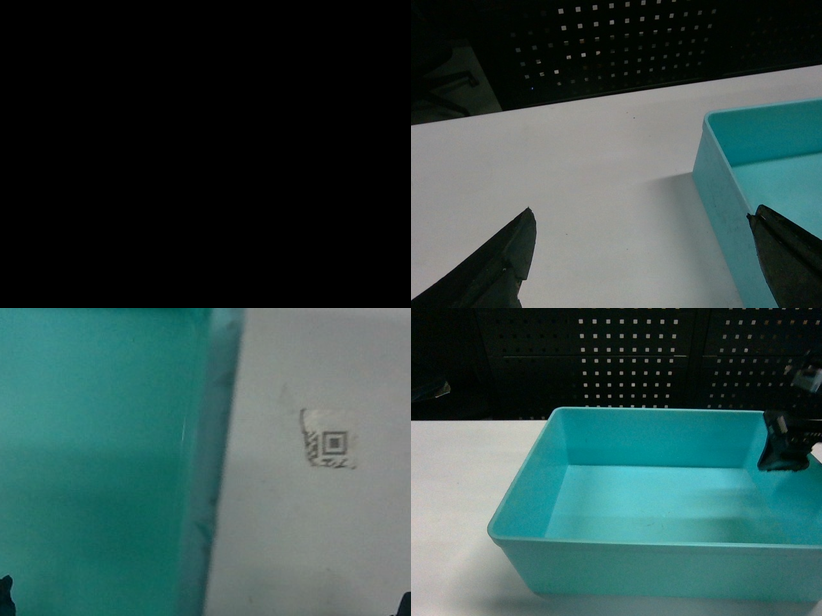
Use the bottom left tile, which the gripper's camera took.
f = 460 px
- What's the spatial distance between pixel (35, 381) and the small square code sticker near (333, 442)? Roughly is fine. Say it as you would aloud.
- ten centimetres
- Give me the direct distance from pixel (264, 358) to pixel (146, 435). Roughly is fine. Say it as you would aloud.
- five centimetres
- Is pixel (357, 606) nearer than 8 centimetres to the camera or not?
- no
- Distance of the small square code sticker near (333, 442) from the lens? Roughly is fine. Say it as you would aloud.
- sixteen centimetres
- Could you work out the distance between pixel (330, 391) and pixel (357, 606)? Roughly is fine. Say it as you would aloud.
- seven centimetres
